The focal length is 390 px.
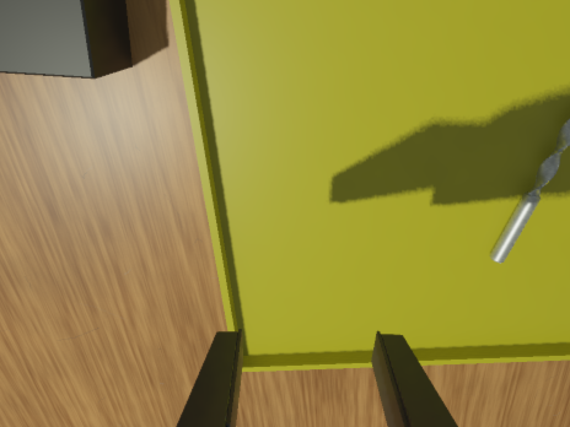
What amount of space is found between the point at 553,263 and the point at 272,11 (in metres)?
0.192

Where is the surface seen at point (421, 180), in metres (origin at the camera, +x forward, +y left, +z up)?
(0.193, -0.067, 0.016)

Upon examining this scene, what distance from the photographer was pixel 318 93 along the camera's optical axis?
6.88 inches

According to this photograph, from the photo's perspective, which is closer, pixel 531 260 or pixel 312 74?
pixel 312 74

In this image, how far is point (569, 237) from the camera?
8.13 inches

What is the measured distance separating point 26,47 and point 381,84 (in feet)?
0.447

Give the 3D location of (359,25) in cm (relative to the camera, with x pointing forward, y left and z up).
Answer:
(16.3, -3.0, 7.7)

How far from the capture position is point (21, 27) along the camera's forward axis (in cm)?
13.0

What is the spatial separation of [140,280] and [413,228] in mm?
154

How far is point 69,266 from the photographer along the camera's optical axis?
22.0 cm

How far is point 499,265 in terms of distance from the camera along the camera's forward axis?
0.704 feet

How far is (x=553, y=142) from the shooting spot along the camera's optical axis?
0.184 metres

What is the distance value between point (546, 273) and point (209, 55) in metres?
0.207

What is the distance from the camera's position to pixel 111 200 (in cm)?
20.2

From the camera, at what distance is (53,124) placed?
7.25 inches
